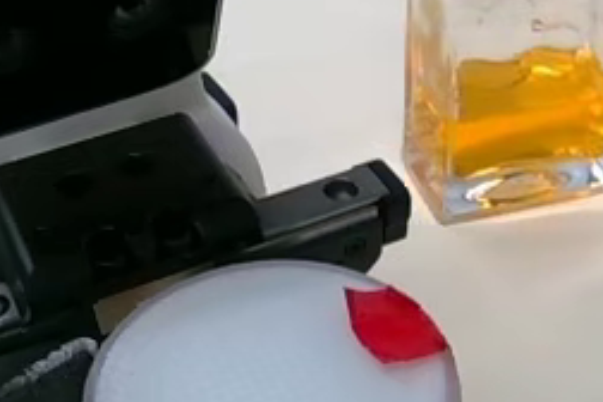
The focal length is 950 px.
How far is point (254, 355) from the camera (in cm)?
10.2
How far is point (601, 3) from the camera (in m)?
0.375
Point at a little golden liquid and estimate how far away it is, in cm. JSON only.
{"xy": [506, 132], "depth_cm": 40.2}
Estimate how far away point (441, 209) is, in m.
0.414
